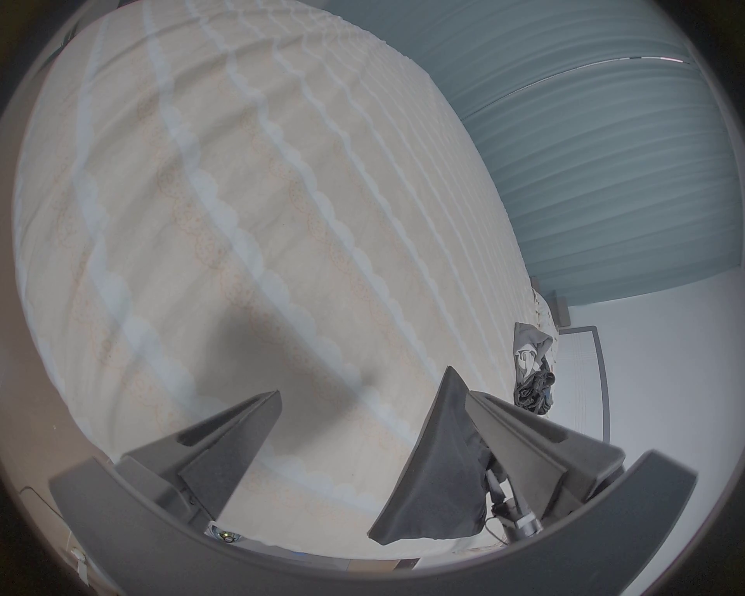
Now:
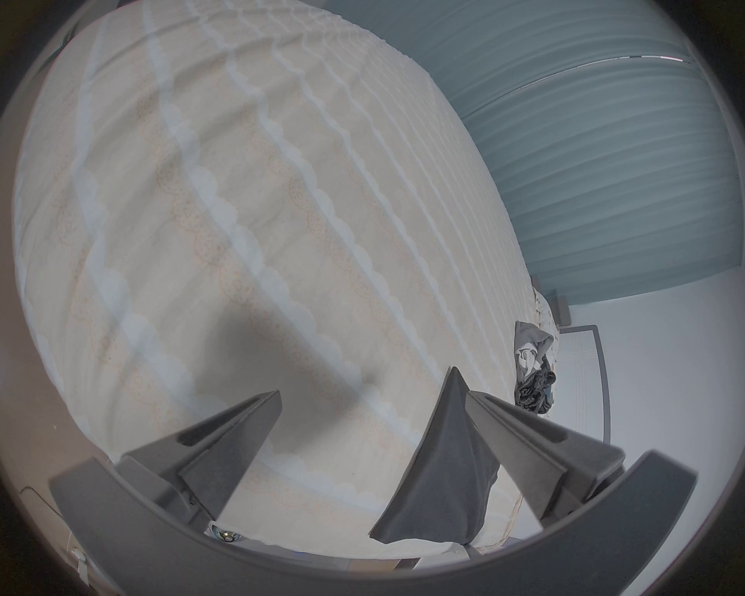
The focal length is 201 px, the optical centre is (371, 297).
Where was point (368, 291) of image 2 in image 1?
[368, 293]
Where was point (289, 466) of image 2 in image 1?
[289, 467]
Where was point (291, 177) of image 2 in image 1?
[291, 180]
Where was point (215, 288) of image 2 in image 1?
[216, 291]
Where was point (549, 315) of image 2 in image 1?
[548, 316]
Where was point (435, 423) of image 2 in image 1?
[434, 424]
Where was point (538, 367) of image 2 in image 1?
[537, 368]
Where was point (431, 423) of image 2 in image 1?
[430, 424]
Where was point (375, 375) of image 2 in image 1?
[375, 376]
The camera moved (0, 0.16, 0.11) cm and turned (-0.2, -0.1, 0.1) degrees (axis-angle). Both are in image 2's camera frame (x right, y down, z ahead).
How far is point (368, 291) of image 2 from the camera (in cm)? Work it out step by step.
Same point in image 1: (368, 293)
Lens distortion: small
Corrected for the turn = (368, 293) rotated by (0.2, 0.1, -0.1) degrees = (368, 292)
Shift in y = 292 - 291 = 1 px, too small to triangulate
Estimated depth ~ 17.2 cm
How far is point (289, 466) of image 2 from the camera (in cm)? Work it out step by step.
Same point in image 1: (289, 467)
Lens distortion: too large to triangulate
Estimated depth ~ 10.0 cm
